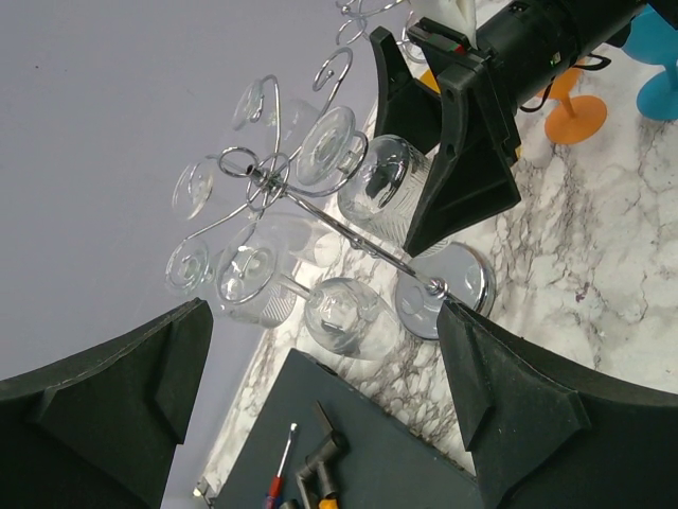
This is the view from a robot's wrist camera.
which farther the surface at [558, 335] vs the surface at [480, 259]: the surface at [480, 259]
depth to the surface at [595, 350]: 43.5cm
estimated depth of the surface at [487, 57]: 22.0cm
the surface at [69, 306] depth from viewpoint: 60.0cm
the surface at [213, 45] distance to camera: 64.7cm
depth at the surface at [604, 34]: 24.9cm
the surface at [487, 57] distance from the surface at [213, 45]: 56.0cm
